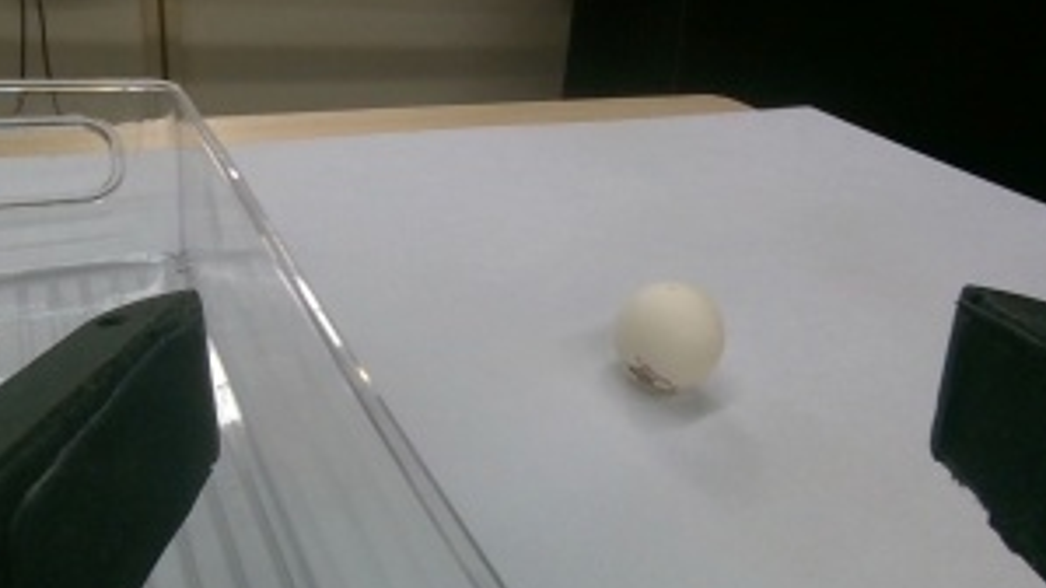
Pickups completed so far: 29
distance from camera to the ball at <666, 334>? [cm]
25.8cm

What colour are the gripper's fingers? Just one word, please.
Black

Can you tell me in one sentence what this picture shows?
A small off-white ball sits on a pale surface beside a clear plastic container, with two dark gripper fingers at the edges of the view.

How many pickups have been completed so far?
29 pickups

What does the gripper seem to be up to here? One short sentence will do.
It seems to be getting ready to pick up the ball.

